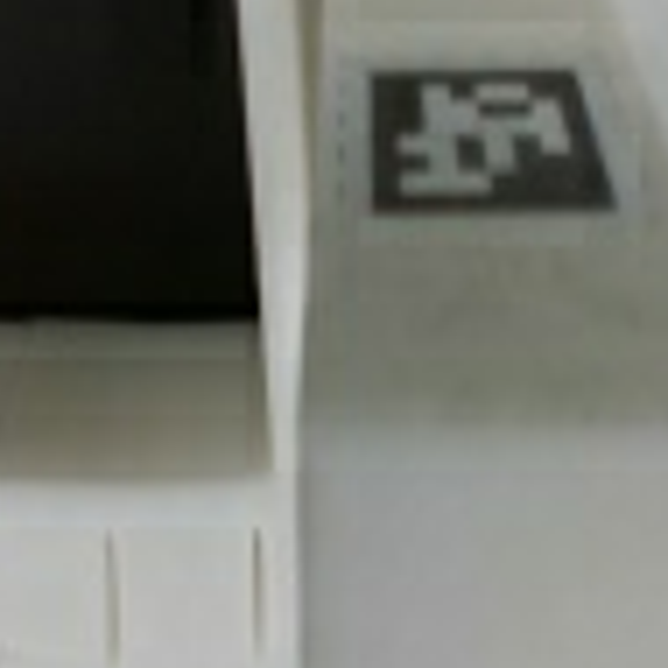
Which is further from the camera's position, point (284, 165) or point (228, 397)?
point (228, 397)

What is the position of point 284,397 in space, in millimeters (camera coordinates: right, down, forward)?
(-6, 5, 144)

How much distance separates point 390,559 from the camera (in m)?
0.069

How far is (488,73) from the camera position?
104mm

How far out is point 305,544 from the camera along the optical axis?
70 millimetres

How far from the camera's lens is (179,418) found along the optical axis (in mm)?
156

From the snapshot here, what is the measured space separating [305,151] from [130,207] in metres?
0.040

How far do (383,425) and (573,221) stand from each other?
2.4 centimetres

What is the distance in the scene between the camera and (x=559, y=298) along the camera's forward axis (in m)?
0.077

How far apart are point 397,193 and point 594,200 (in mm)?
16

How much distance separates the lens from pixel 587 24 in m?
0.112

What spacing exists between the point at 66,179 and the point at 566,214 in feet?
0.329

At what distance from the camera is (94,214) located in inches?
6.63

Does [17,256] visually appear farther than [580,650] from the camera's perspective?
Yes

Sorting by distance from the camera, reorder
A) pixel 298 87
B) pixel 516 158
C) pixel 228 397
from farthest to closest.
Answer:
pixel 228 397 → pixel 298 87 → pixel 516 158

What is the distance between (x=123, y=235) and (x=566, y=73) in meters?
0.085

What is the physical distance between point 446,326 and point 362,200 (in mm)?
15

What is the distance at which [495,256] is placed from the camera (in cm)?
8.1

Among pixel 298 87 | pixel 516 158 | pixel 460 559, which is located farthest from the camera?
pixel 298 87

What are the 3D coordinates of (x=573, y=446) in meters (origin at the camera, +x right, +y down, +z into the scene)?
(0.015, 0.004, 0.068)

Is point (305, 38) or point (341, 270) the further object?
point (305, 38)

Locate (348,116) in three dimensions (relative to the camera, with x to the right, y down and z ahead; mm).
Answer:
(1, -11, 98)

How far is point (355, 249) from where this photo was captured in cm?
8.3
